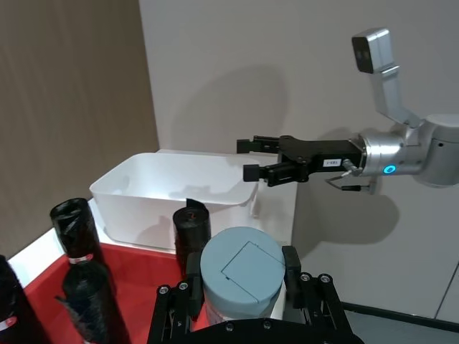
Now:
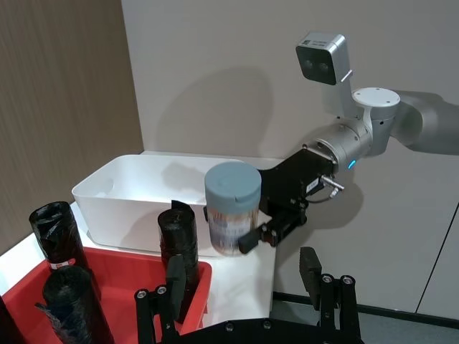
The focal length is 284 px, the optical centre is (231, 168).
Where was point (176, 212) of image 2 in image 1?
[190, 210]
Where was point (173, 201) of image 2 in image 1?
[188, 200]
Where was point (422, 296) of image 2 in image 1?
[440, 303]
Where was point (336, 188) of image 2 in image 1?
moved
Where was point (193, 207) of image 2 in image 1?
[207, 206]
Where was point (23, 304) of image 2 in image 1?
[43, 296]
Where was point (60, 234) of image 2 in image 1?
[79, 230]
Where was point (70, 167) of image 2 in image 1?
[88, 164]
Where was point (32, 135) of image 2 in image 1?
[53, 133]
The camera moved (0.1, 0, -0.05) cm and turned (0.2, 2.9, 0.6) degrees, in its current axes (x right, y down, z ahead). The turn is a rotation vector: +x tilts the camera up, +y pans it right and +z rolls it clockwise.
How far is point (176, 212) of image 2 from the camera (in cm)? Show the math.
Same point in image 1: (190, 210)
Lens distortion: small
With the camera's turn undone = (190, 210) rotated by (-0.2, -2.9, -0.6) degrees = (176, 212)
Parallax in x = 176 - 176 = 0 px, too small to triangulate
Estimated depth: about 34.2 cm
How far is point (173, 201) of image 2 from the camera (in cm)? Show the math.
Same point in image 1: (188, 200)
Lens distortion: small
With the camera's turn undone = (188, 200) rotated by (-0.2, -2.9, -0.6) degrees = (173, 202)
Parallax in y = 202 - 201 = 1 px, too small to triangulate
Estimated depth: about 36.7 cm
